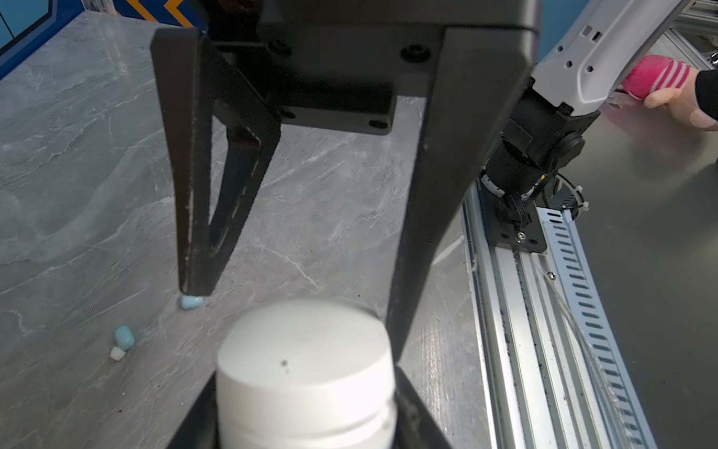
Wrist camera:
The distance from the camera to the case located at (306,394) is 68 millimetres.
The camera sees the point at (481,37) at a depth of 79 millimetres.
Measured point to point, the point at (366,335) and the point at (111,74) are 628 millimetres apart.
Measured from the camera, the farther of the point at (690,255) and the point at (21,358) is the point at (690,255).
From the camera's viewpoint, the closer of the point at (111,74) and the point at (165,92) is the point at (165,92).
The point at (498,424) has a depth from the camera of 364 millimetres.
